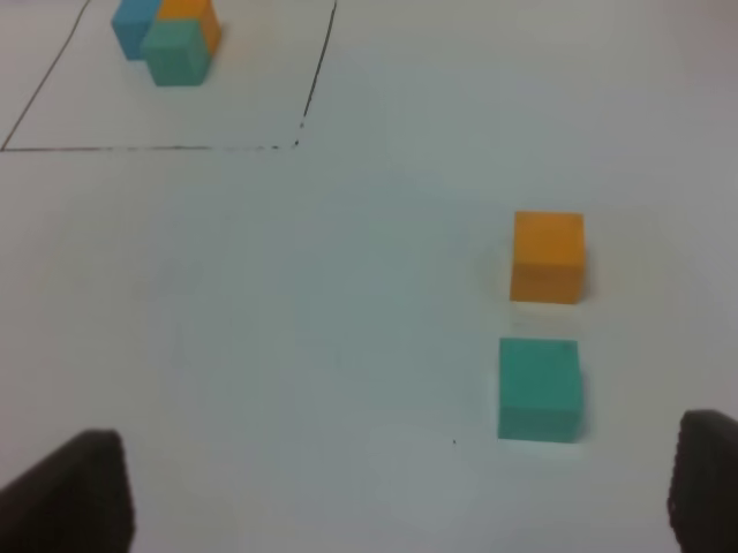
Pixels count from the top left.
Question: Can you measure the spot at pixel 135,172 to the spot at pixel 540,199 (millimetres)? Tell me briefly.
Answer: The distance is about 304 millimeters.

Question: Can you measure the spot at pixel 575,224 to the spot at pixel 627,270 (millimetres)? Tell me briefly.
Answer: The distance is about 53 millimeters.

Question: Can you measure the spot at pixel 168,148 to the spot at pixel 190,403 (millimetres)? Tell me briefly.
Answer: The distance is about 237 millimeters.

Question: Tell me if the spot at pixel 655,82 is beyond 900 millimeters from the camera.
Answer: No

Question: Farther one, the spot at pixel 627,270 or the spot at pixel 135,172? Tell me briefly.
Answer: The spot at pixel 135,172 lies farther out.

